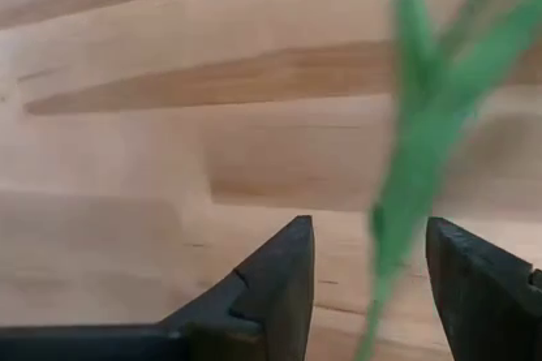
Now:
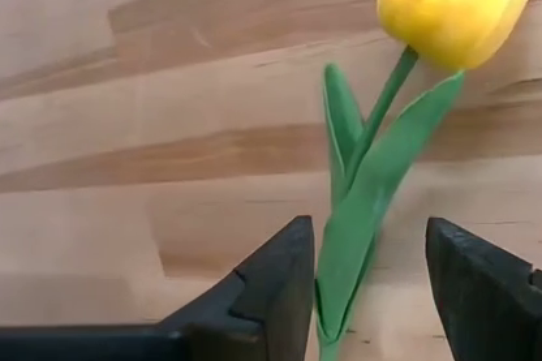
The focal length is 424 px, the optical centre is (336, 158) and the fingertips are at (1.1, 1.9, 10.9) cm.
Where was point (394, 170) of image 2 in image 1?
[467, 95]
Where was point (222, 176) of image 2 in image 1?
[279, 99]
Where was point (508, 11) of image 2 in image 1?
out of view
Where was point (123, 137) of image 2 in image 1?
[172, 57]
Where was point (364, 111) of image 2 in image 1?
[442, 26]
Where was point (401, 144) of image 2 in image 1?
[479, 65]
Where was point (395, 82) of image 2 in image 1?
out of view
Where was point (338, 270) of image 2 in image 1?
[400, 203]
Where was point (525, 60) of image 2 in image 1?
out of view
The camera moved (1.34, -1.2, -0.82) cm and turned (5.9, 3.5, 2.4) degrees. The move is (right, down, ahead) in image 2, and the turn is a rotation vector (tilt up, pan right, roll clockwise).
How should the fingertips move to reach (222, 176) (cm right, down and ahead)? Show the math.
Match in image 1: (279, 99)
Lens distortion: small
Corrected for the turn = (279, 99) rotated by (-5.9, -3.5, -2.4) degrees = (251, 146)
Parallax in y = 146 − 176 = -30 px
Pixels from centre = 146 − 158 = -12 px
Depth = (focal length × move down − pixels from centre × move ahead) / parallax = (424 × (-1.2) − (-12) × (-0.82)) / (-30) = (-508.8 − 9.84) / (-30) = -518.64 / (-30) = 17.3 cm
Right of the camera = (x − centre x) × depth / focal length = (222 − 336) × 17.3 / 424 = -4.7 cm
Down from the camera = (y − centre y) × depth / focal length = (176 − 158) × 17.3 / 424 = 0.7 cm
Offset = (right, down, depth) − fingertips = (-4.7, 0.7, 17.3) − (1.1, 1.9, 10.9) = (-5.8, -1.2, 6.4) cm
If I closed now, would that point be between the fingertips? no
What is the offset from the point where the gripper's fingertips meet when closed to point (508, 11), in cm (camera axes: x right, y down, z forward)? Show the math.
Match in image 1: out of view, so can't triangulate
Depth by eye ≈ 9.8 cm
Right of the camera = (x − centre x) × depth / focal length = (508 − 336) × 9.8 / 424 = 4.0 cm
Down from the camera = (y − centre y) × depth / focal length = (11 − 158) × 9.8 / 424 = -3.4 cm
Offset = (right, down, depth) − fingertips = (4.0, -3.4, 9.8) − (1.1, 1.9, 10.9) = (2.9, -5.3, -1.1) cm
If I closed now, would that point be between the fingertips? no
